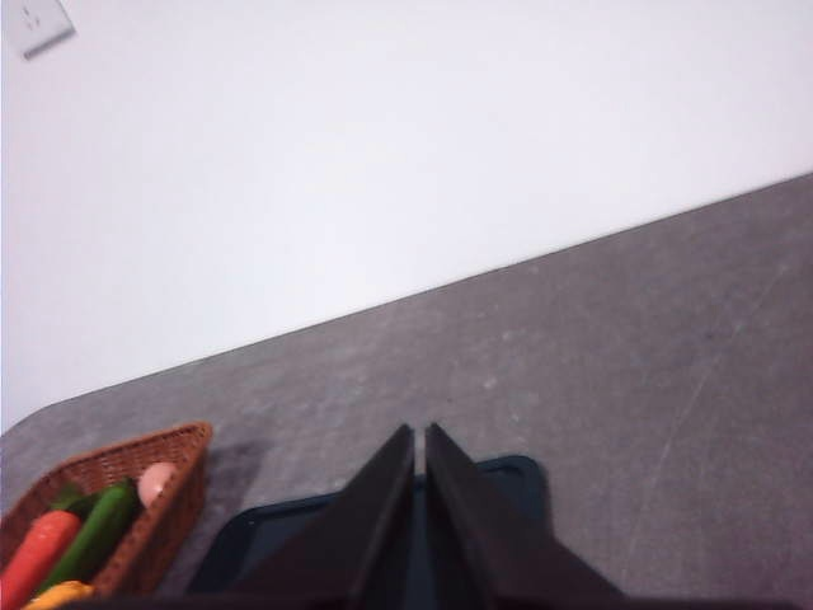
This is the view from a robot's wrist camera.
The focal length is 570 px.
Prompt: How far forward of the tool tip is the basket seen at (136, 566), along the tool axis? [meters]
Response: 0.212

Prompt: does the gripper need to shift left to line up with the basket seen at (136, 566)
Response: Yes.

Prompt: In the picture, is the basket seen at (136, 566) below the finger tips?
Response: Yes.

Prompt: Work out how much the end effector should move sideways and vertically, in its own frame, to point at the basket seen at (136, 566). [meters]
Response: 0.201 left / 0.252 down

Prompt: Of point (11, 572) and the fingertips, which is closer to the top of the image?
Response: The fingertips.

